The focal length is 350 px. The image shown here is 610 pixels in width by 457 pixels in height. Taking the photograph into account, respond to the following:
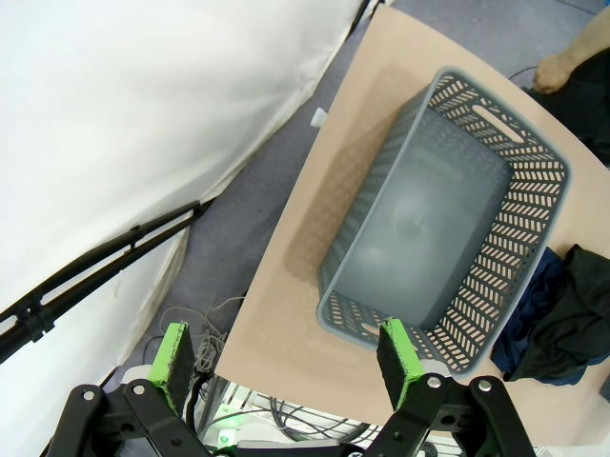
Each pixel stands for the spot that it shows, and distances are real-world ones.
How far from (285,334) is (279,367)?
0.057 metres

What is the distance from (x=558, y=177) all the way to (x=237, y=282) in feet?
3.705

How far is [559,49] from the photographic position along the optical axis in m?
1.277

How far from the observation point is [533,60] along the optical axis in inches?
50.66

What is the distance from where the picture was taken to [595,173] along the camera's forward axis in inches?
18.22

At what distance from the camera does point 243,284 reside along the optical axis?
4.234 ft

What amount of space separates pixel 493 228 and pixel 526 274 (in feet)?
0.373

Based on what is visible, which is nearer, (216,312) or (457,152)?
(457,152)

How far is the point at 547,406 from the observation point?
0.541 meters

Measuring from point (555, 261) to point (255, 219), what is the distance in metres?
0.989

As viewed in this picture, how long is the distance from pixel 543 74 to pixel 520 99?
0.379 meters

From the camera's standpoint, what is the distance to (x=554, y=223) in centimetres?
34.6

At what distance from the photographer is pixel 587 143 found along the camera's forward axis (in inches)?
23.21

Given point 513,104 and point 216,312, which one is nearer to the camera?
point 513,104

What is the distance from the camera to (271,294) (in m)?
0.467

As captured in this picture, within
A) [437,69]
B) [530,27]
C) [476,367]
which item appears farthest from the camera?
[530,27]

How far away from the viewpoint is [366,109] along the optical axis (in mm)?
431

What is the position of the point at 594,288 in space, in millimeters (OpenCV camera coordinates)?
(512, 103, 449)

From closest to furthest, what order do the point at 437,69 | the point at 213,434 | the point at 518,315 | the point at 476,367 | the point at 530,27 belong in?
the point at 476,367
the point at 437,69
the point at 518,315
the point at 213,434
the point at 530,27

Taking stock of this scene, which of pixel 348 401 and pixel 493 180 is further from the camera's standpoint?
pixel 348 401

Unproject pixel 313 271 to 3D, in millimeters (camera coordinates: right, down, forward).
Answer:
(11, 56, 465)

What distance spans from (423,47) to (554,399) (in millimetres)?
736

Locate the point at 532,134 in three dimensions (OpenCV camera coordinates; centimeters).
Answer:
(26.5, -11.2, 33.0)
